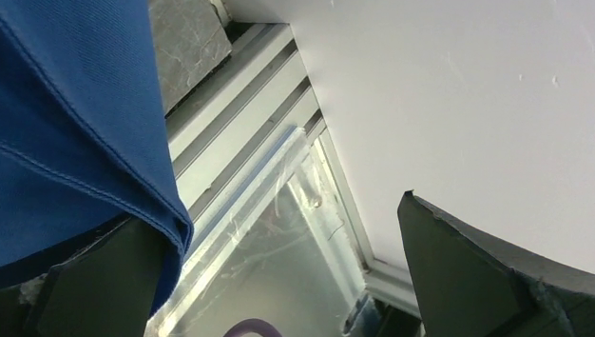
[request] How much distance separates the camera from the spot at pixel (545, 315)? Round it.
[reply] It's 7 cm away.
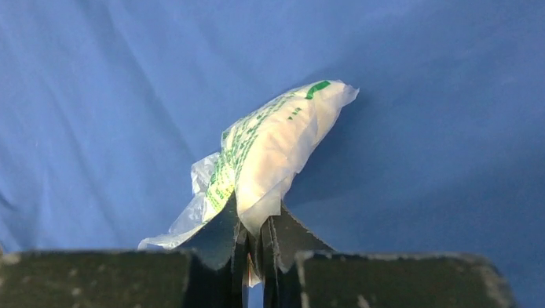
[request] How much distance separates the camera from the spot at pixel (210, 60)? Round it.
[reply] It's 18 cm away.
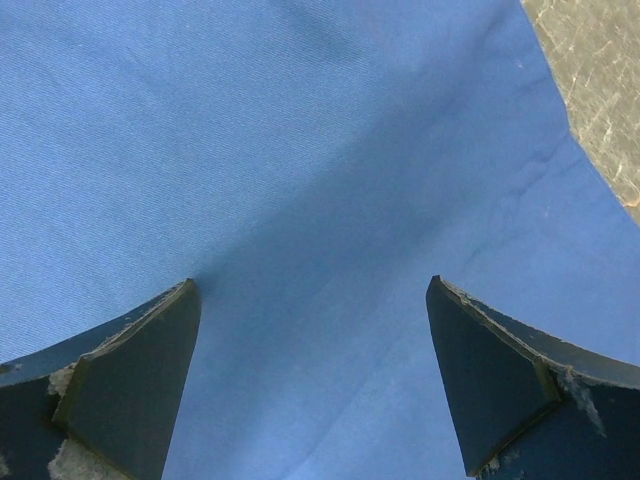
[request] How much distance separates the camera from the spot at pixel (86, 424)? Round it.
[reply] It's 8 cm away.
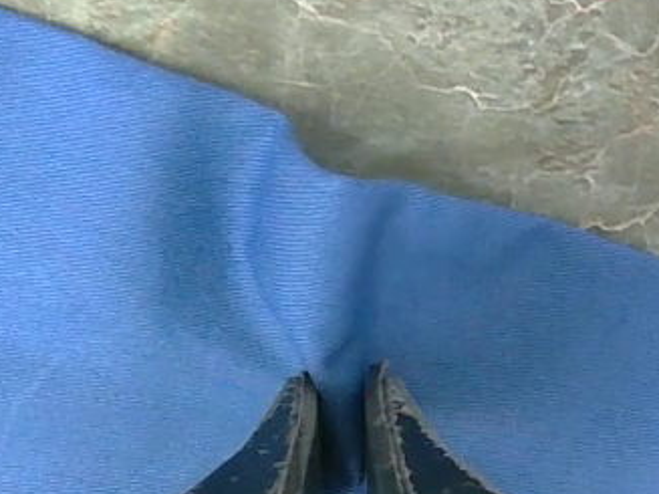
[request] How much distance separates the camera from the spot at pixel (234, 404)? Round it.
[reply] It's 15 cm away.
